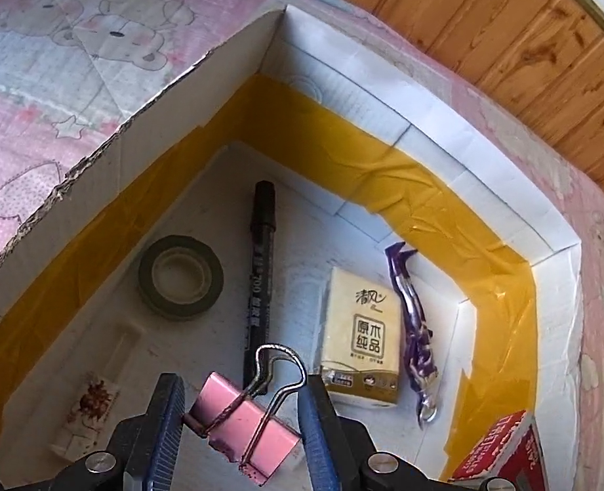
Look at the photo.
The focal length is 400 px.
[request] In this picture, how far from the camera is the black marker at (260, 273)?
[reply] Roughly 23.3 cm.
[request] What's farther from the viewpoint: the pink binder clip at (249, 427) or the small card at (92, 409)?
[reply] The farther one is the small card.
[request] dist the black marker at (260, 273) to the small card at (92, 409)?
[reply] It's about 12.0 cm.
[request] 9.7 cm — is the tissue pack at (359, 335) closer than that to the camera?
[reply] No
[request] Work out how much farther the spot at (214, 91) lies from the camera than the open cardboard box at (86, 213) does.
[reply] Close to 5.8 cm.
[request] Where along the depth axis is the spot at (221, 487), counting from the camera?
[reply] Maybe 18.0 cm.
